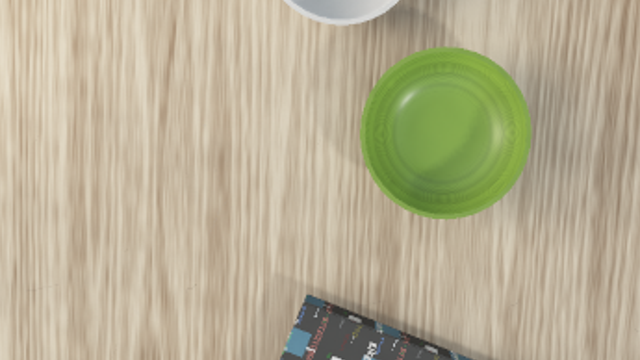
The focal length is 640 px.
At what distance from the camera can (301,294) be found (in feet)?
1.406

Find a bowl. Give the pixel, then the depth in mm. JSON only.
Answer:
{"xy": [446, 132], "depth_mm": 406}

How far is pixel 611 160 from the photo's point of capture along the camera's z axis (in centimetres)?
40.1

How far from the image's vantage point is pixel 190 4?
0.421m

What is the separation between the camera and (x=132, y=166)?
0.433 metres

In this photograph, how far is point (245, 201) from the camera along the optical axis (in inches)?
16.82

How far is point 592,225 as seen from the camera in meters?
0.405

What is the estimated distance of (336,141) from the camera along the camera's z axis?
0.418 m

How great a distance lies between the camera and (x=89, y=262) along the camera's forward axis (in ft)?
1.447
